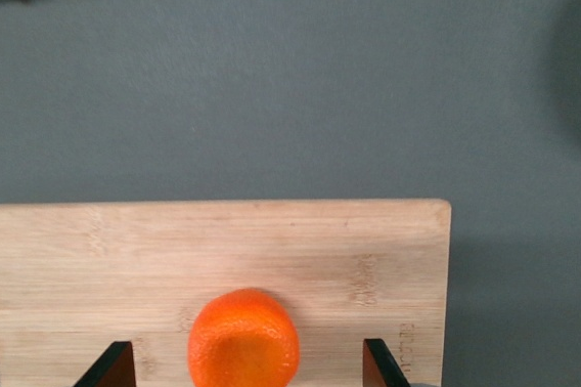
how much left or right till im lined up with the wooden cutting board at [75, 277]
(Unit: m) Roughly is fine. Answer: 0.13 m left
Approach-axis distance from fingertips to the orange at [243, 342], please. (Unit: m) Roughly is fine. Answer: approx. 0.06 m
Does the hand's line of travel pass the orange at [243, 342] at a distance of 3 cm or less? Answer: yep
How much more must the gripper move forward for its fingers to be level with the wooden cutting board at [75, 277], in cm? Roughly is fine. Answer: approx. 12 cm
